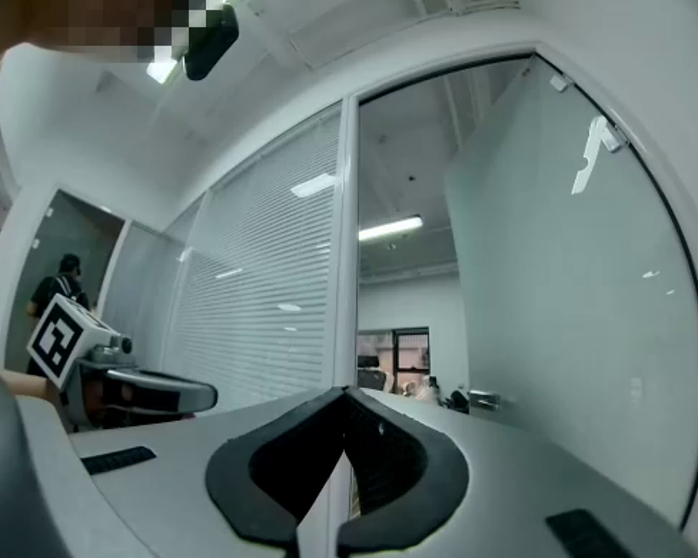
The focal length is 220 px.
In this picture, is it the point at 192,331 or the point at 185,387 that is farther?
the point at 192,331

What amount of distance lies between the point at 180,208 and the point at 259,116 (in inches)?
42.87

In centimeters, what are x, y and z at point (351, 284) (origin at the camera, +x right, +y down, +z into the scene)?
(0.5, 1.2, 51.6)

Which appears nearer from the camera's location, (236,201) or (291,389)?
(291,389)

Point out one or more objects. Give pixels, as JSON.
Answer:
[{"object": "door", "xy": [577, 306]}]

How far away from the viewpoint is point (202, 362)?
719mm

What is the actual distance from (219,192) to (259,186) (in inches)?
20.38

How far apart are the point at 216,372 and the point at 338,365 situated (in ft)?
1.694

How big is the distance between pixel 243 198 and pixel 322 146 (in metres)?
0.480

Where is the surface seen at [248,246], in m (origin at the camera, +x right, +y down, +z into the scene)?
(-0.397, -0.129, 0.797)

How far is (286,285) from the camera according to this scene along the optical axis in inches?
24.36

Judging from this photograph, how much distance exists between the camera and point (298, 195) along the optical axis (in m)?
0.748

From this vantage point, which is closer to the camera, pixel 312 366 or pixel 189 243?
pixel 312 366

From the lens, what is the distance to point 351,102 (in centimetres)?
79.5

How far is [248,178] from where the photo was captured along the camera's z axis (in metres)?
1.050

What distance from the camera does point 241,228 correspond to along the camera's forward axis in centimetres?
88.1

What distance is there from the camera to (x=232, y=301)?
733mm

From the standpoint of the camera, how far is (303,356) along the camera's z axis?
509mm
